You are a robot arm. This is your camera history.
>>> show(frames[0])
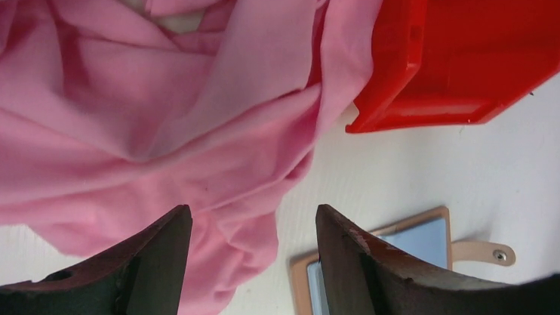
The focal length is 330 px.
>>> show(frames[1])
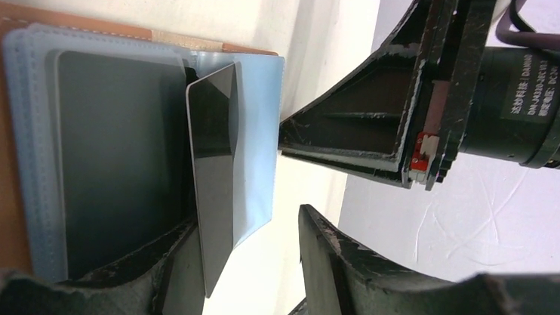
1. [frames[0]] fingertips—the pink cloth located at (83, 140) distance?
0.091 metres
